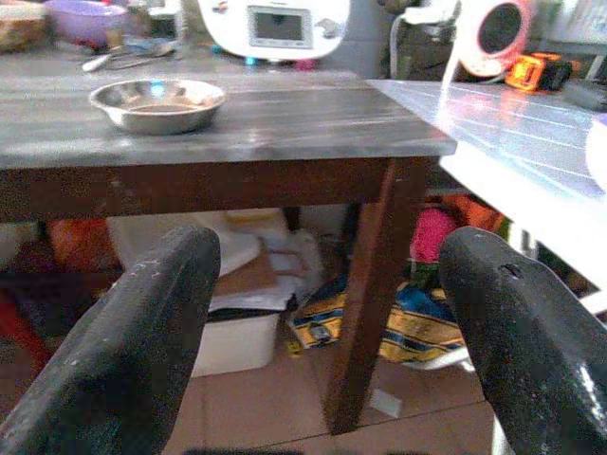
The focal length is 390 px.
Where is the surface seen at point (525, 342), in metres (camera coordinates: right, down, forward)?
(0.038, 0.020, 0.065)

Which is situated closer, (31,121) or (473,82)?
(31,121)

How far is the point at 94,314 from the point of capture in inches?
2.50

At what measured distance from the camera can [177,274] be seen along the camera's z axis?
74mm

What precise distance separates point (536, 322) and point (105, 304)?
0.072m

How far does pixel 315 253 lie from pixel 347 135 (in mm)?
568

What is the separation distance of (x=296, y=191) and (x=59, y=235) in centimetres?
67.5

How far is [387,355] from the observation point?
32.51 inches

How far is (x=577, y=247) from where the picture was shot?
30.5cm

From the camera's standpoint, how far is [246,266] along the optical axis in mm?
865

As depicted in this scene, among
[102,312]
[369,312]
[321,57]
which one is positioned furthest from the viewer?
[321,57]

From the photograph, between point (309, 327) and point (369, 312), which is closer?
point (369, 312)

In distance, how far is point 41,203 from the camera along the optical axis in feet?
1.224

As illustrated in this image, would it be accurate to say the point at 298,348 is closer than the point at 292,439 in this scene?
No

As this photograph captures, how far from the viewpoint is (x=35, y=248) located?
862 millimetres

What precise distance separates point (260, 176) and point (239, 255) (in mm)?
474

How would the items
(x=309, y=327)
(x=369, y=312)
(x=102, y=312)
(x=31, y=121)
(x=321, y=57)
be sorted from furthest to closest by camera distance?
(x=309, y=327) → (x=321, y=57) → (x=369, y=312) → (x=31, y=121) → (x=102, y=312)

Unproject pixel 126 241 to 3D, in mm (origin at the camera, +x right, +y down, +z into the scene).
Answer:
(-388, 36, 838)

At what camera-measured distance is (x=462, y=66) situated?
0.737 m

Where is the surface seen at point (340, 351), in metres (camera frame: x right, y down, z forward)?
(0.064, 0.234, 0.713)

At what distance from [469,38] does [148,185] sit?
0.605 metres

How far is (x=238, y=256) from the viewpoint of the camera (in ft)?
2.818

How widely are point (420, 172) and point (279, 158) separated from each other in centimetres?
17.6
